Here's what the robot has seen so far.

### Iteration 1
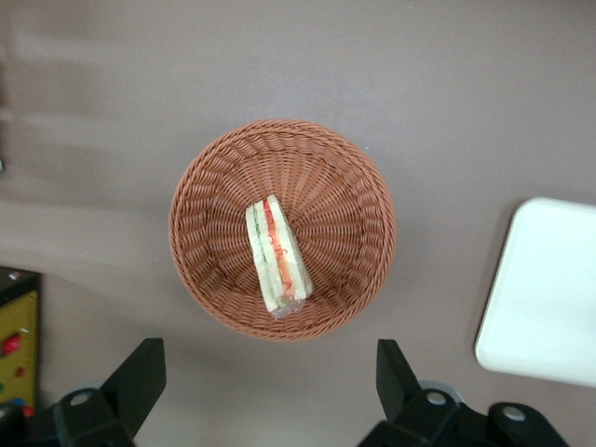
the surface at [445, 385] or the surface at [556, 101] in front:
the surface at [556, 101]

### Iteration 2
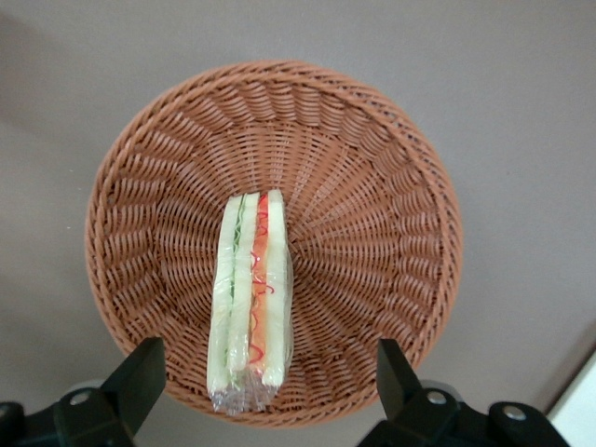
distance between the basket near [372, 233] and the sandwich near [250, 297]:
13 cm

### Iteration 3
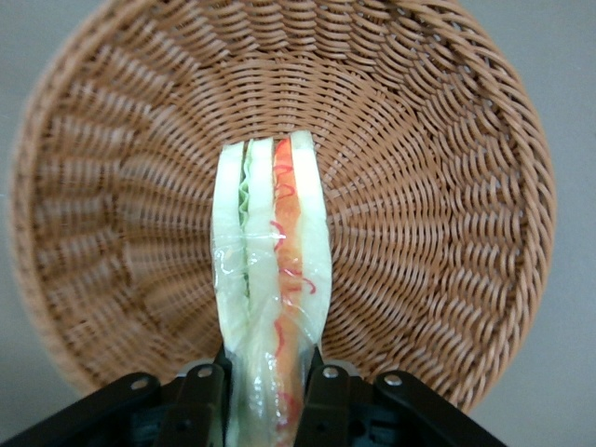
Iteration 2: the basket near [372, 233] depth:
31 cm
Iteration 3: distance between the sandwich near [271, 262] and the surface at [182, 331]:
13 cm
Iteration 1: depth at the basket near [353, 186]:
49 cm
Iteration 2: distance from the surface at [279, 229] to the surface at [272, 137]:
9 cm
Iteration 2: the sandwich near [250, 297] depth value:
24 cm
